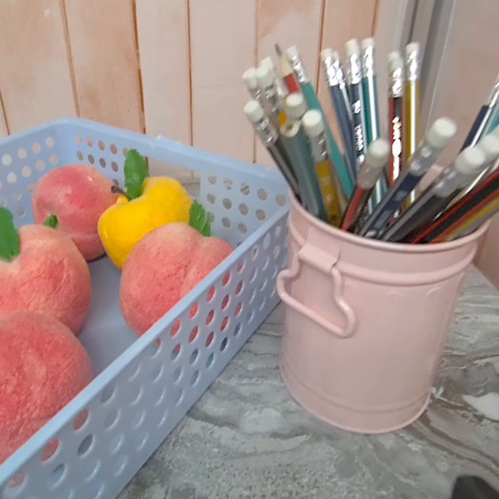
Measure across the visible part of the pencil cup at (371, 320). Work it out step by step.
Actual size ≈ 7.9 cm
Opposite edges: (285, 304), (446, 335)
Size in the image = √((446 - 285)² + (335 - 304)²) = 164 px
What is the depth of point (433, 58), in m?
0.439
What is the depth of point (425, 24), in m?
0.436
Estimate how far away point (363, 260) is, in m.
0.199
